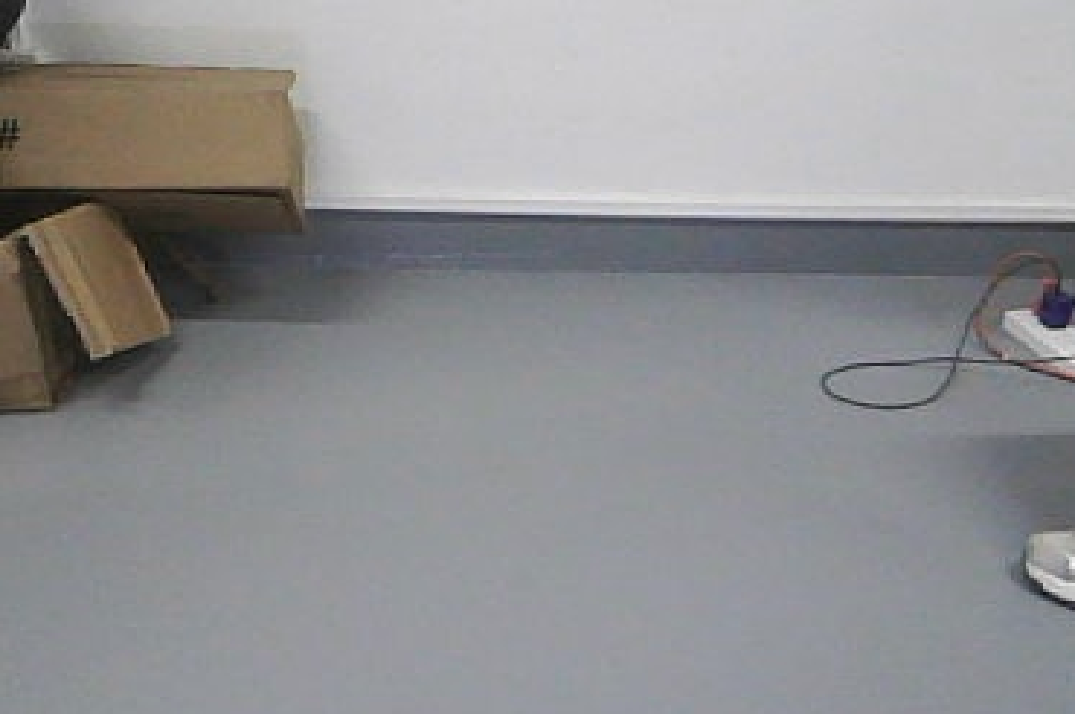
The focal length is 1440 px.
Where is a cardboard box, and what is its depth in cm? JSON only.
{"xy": [175, 146], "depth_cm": 218.6}
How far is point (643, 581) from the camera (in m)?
1.76
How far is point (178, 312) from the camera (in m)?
2.43
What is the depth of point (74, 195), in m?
2.21
